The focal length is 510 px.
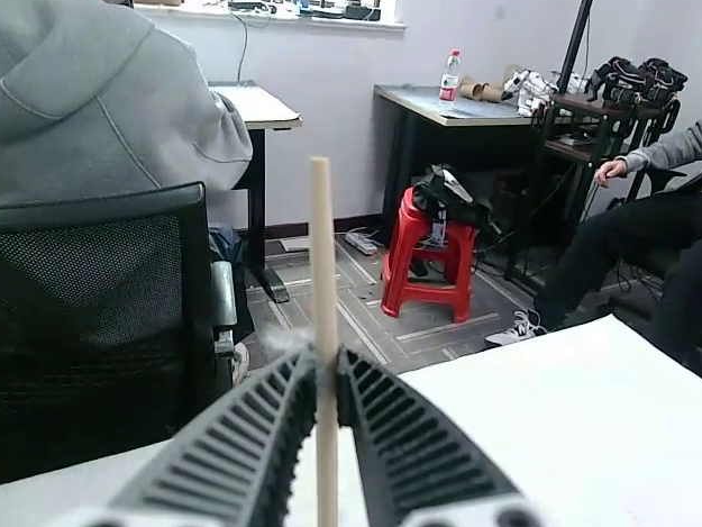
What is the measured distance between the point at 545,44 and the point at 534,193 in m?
0.96

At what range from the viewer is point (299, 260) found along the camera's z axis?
7.422ft

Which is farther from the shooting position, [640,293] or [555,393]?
[640,293]

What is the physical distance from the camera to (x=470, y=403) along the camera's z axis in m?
0.51

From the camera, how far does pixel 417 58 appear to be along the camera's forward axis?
246.9cm

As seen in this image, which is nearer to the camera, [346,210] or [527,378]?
[527,378]

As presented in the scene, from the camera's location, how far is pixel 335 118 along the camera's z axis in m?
2.42

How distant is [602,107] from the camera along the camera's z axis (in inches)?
79.89

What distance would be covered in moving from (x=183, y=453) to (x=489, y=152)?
8.841 ft

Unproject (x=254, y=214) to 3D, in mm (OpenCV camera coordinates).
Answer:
(-386, -197, 2023)

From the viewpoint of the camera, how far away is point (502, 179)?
2530mm

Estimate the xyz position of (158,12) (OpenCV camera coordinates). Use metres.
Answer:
(-0.725, -0.946, 1.905)

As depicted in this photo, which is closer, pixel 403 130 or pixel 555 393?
pixel 555 393

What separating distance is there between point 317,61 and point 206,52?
488 mm

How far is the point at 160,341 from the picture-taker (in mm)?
648

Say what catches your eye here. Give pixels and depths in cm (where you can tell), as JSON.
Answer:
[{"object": "black mesh chair", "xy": [103, 318]}, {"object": "single held chopstick", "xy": [321, 274]}, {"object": "red stool", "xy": [428, 256], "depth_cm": 213.2}, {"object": "dark desk", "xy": [484, 110], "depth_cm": 228.4}]

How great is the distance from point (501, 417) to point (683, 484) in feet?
0.53

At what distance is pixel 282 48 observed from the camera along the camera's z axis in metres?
2.17
